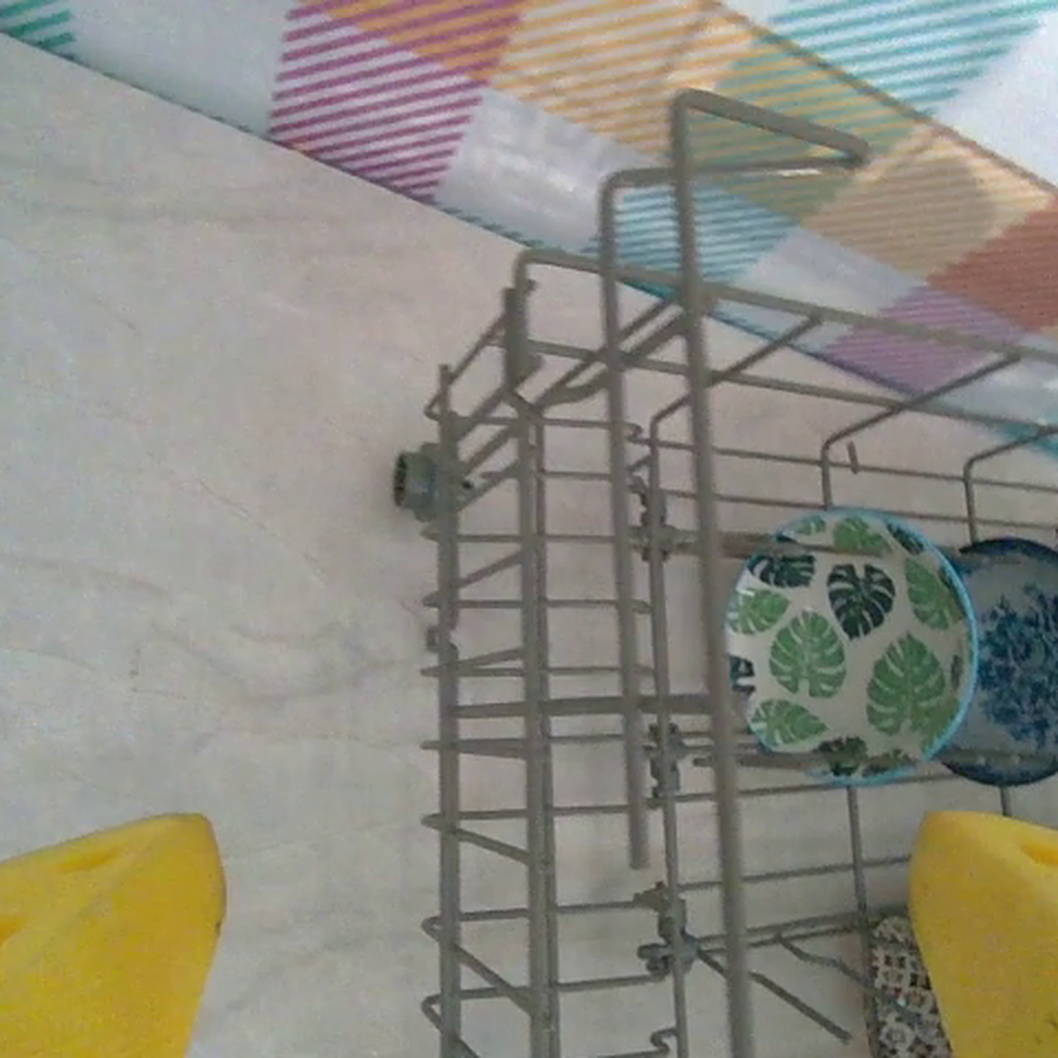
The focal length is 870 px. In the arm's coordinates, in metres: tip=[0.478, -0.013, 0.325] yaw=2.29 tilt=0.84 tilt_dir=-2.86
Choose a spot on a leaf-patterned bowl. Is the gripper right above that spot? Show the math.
Leaf-patterned bowl: pixel (847, 640)
Spot straight below the gripper: (248, 811)
Offset right in the picture ~ 0.273 m
Offset up in the picture ~ 0.078 m
Picture right, in the arm's axes = (cos(yaw), sin(yaw)) = (cos(2.29), sin(2.29)) = (-0.659, 0.752)
Picture up, in the arm's axes = (-sin(yaw), cos(yaw)) = (-0.752, -0.659)
Move = offset right * picture right + offset up * picture up = 0.273 * (-0.659, 0.752) + 0.078 * (-0.752, -0.659) = (-0.239, 0.154) m
New position = tip + move = (0.478, -0.013) + (-0.239, 0.154) = (0.239, 0.141) m
Distance to move = sqrt((-0.239)**2 + 0.154**2) = 0.284 m
Lined up (within 0.02 m)? 0.284 >= 0.02, so no
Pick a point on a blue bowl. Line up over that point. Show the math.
Blue bowl: pixel (1048, 657)
Spot straight below the gripper: (248, 811)
Offset right in the picture ~ 0.346 m
Offset up in the picture ~ 0.065 m
Picture right, in the arm's axes = (cos(yaw), sin(yaw)) = (cos(2.29), sin(2.29)) = (-0.659, 0.752)
Picture up, in the arm's axes = (-sin(yaw), cos(yaw)) = (-0.752, -0.659)
Move = offset right * picture right + offset up * picture up = 0.346 * (-0.659, 0.752) + 0.065 * (-0.752, -0.659) = (-0.277, 0.217) m
New position = tip + move = (0.478, -0.013) + (-0.277, 0.217) = (0.201, 0.204) m
Distance to move = sqrt((-0.277)**2 + 0.217**2) = 0.352 m
Lined up before moving (within 0.02 m)? 0.352 >= 0.02, so no
